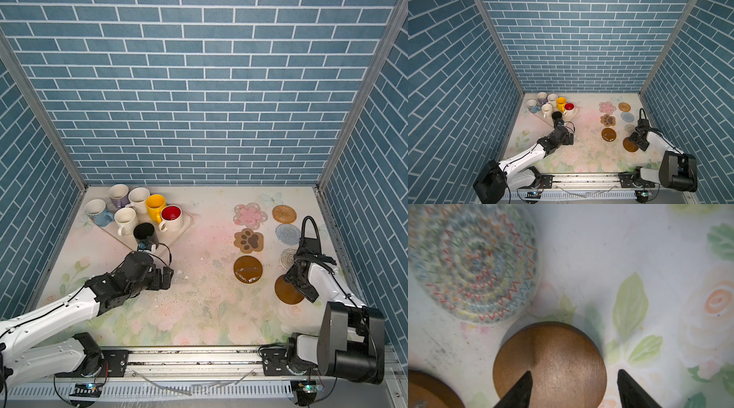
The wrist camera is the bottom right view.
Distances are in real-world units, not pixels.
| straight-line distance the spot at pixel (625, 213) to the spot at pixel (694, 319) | 0.11 m |
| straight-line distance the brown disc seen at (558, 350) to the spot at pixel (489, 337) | 0.07 m |
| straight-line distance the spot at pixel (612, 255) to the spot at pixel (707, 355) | 0.13 m |
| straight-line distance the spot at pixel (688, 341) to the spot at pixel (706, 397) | 0.07 m |
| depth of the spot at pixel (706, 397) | 0.12 m |
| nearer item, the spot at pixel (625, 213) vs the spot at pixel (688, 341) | the spot at pixel (625, 213) |
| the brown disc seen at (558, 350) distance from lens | 0.10 m |
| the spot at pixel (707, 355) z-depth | 0.11 m |
